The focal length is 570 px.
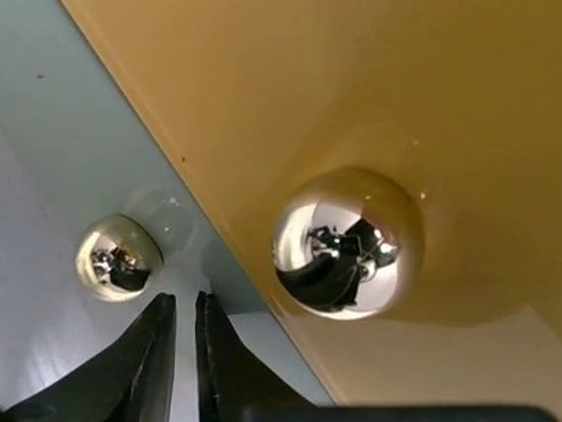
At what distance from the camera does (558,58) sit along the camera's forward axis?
0.066 metres

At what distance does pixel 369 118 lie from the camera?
0.269 ft

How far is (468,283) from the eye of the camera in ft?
0.292

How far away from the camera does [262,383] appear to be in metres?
0.087

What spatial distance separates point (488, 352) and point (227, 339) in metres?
0.045

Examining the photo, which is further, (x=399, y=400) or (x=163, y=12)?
(x=399, y=400)

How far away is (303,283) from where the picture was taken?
0.280 feet

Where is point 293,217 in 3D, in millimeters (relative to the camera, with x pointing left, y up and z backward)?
(-2, -1, -84)

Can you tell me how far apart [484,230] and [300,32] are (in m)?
0.037

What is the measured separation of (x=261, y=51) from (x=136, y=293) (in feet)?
0.259

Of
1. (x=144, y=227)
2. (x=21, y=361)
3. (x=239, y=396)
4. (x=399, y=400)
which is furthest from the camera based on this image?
(x=21, y=361)

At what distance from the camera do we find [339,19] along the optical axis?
2.98 inches

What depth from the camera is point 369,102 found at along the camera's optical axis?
0.264ft

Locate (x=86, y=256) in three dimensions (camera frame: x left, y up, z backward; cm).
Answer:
(4.8, -1.1, -13.5)

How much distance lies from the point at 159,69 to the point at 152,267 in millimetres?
56

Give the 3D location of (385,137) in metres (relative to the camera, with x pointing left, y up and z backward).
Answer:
(-0.014, 0.010, -0.082)

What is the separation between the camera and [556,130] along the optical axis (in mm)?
71

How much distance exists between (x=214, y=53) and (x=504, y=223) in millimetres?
49

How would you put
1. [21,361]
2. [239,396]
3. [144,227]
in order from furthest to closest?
1. [21,361]
2. [144,227]
3. [239,396]

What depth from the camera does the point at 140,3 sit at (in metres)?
0.092

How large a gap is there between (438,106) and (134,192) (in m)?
0.074

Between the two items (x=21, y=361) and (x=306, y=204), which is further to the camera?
(x=21, y=361)

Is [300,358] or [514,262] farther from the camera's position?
[300,358]
